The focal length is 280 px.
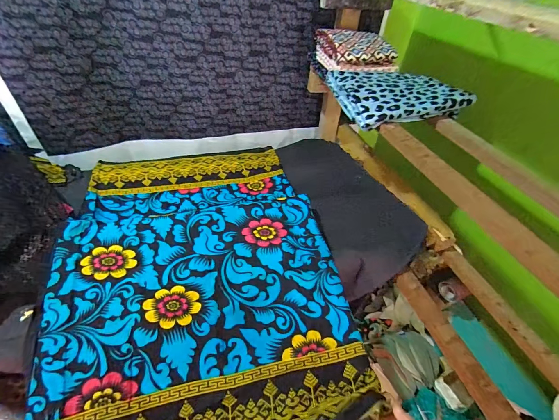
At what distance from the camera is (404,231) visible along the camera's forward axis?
1.996 ft

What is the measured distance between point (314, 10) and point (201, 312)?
0.838m

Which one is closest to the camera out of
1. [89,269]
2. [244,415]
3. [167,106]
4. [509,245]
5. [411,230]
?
[509,245]

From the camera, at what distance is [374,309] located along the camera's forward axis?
77.3cm

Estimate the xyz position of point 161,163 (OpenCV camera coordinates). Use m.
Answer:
(-0.320, -0.126, 0.760)

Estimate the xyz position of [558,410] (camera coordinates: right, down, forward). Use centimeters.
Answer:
(59.8, 43.0, 60.0)

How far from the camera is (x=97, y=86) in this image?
785mm

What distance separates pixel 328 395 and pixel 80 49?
3.108 feet

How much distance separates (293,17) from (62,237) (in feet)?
2.618

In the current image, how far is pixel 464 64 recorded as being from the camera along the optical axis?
0.840m

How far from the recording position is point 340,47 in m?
0.674

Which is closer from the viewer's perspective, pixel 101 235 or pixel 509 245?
pixel 509 245

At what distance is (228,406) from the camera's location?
0.427 m

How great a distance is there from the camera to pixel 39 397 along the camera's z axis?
0.381 metres

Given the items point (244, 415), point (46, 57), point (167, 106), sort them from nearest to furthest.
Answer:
point (244, 415) → point (46, 57) → point (167, 106)

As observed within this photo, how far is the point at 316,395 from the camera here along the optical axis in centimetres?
42.5

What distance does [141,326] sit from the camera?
0.449 meters

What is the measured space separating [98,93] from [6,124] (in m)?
0.239

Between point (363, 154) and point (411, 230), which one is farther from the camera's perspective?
point (363, 154)

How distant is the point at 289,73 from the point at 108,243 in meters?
0.723

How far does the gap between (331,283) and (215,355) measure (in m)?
0.231

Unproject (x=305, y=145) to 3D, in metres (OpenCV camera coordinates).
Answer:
(0.086, -0.211, 0.923)

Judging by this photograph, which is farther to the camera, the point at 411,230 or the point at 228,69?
the point at 228,69
